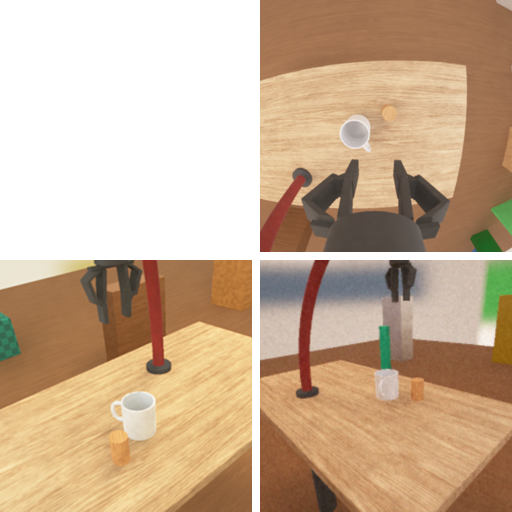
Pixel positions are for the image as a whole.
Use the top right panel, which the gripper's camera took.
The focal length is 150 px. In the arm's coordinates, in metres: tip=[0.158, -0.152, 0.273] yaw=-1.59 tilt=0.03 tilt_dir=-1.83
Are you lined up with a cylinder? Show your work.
Cylinder: at (388, 112)
Spot straight below the gripper: (373, 119)
Gap right in the picture ≈ 0.042 m
Gap up in the picture ≈ 0.034 m
Picture right, in the arm's axes = (cos(yaw), sin(yaw)) = (cos(-1.59), sin(-1.59)) = (-0.019, -1.000)
Picture up, in the arm's axes = (-sin(yaw), cos(yaw)) = (1.000, -0.019)
Move = gap right * picture right + gap up * picture up = 0.042 * (-0.019, -1.000) + 0.034 * (1.000, -0.019) = (0.033, -0.043) m
New position = tip + move = (0.158, -0.152) + (0.033, -0.043) = (0.191, -0.195) m
Distance to move = sqrt(0.033^2 + (-0.043)^2) = 0.054 m
Lined up (within 0.02 m)? 0.054 >= 0.02, so no
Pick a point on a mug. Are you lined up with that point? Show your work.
Mug: at (356, 132)
Spot straight below the gripper: (373, 119)
Gap right in the picture ≈ -0.060 m
Gap up in the picture ≈ -0.048 m
Picture right, in the arm's axes = (cos(yaw), sin(yaw)) = (cos(-1.59), sin(-1.59)) = (-0.019, -1.000)
Picture up, in the arm's axes = (-sin(yaw), cos(yaw)) = (1.000, -0.019)
Move = gap right * picture right + gap up * picture up = -0.060 * (-0.019, -1.000) + (-0.048) * (1.000, -0.019) = (-0.047, 0.061) m
New position = tip + move = (0.158, -0.152) + (-0.047, 0.061) = (0.111, -0.091) m
Distance to move = sqrt((-0.047)^2 + 0.061^2) = 0.077 m
Lined up (within 0.02 m)? 0.077 >= 0.02, so no
